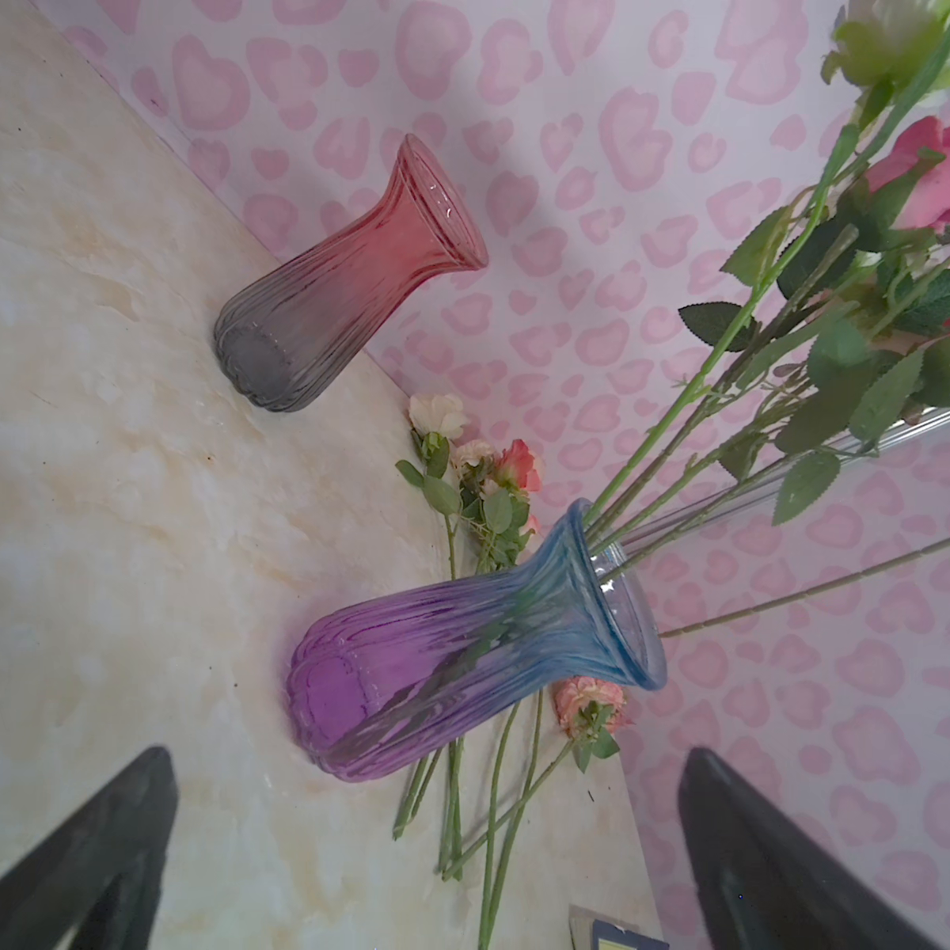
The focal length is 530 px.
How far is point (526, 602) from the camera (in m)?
0.29
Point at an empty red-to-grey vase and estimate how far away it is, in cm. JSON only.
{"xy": [340, 287], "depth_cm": 39.9}
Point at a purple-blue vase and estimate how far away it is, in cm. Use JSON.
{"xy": [464, 658], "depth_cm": 30.6}
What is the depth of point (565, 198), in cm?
60.0
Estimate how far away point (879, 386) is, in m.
0.30
